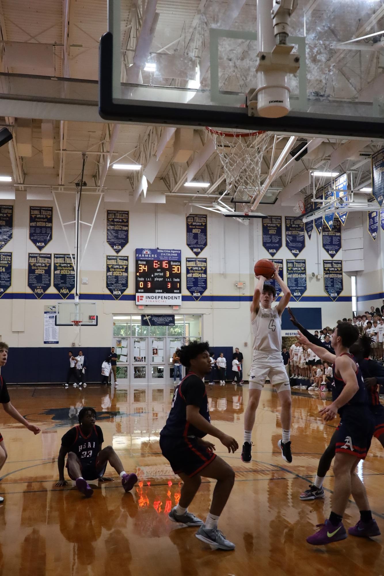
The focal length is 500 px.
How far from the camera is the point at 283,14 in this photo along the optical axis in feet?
11.2

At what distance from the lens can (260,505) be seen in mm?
4504

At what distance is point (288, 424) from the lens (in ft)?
17.3

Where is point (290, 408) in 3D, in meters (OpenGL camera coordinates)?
(1.06, -1.29, -5.37)

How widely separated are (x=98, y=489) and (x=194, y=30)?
4.35m

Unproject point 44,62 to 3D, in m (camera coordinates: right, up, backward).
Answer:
(-3.39, 5.16, -11.47)

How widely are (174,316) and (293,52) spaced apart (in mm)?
18858

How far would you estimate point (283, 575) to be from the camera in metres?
3.09

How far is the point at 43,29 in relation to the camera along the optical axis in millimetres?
11773

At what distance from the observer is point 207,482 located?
5340 mm

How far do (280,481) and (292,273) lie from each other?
18.2 metres

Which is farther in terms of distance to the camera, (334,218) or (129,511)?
(334,218)

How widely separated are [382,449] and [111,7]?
253 inches

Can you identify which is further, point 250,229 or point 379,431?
point 250,229

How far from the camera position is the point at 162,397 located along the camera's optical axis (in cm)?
1547

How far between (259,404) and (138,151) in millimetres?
10501

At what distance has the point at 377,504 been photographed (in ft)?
14.7

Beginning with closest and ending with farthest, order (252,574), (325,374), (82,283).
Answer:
1. (252,574)
2. (325,374)
3. (82,283)

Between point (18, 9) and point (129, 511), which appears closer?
point (129, 511)

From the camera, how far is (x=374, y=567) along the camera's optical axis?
3.20 meters

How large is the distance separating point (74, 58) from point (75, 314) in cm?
961

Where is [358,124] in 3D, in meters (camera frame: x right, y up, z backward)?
(1.26, 1.23, -3.77)

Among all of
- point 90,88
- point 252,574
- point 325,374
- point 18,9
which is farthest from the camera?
point 325,374
